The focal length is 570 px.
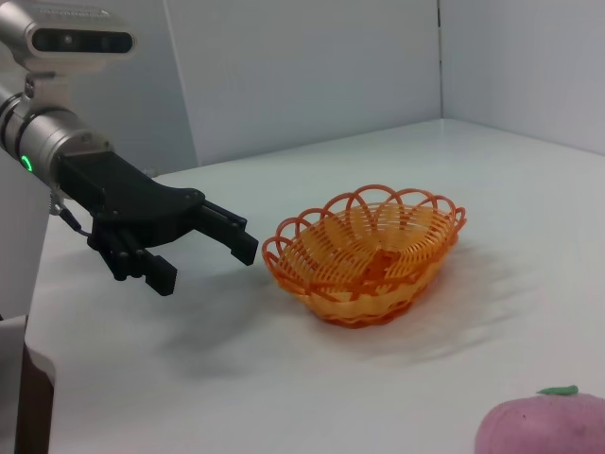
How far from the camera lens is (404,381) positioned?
0.313m

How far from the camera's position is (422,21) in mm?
844

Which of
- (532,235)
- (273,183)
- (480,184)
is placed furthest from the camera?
(273,183)

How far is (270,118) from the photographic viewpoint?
826 millimetres

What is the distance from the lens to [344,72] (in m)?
0.835

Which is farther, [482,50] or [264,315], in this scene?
[482,50]

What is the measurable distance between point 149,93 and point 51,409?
797 millimetres

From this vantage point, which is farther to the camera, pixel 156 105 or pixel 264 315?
pixel 156 105

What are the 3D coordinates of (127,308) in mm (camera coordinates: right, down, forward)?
(-137, 60, 434)

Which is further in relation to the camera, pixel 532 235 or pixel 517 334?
pixel 532 235

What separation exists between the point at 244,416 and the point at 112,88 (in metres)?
0.855

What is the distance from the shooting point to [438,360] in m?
0.327

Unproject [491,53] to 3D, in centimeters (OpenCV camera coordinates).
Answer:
(24.1, -23.1, 76.2)

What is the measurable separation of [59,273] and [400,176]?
372 millimetres

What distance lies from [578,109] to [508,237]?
27.1cm

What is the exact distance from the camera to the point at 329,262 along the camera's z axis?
0.414 meters

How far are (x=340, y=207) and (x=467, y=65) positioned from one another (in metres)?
0.372

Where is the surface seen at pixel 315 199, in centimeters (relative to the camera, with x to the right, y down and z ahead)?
(0.7, -3.2, 62.3)

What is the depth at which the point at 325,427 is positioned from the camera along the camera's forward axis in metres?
0.287

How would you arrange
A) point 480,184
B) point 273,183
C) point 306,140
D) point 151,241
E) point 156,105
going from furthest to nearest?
point 156,105, point 306,140, point 273,183, point 480,184, point 151,241

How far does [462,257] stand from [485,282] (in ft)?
0.145

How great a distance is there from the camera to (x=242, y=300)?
1.393ft

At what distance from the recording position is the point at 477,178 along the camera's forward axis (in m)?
0.617
